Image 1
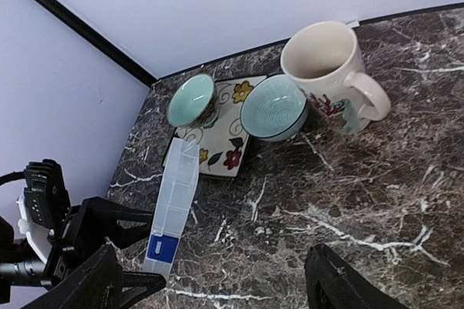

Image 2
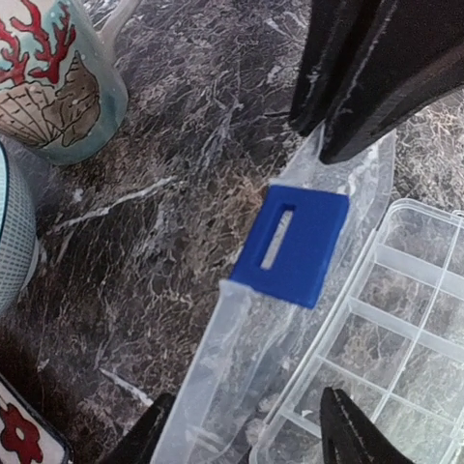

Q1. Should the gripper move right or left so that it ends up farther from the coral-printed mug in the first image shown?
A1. left

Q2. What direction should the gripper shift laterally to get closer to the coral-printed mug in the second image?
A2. left

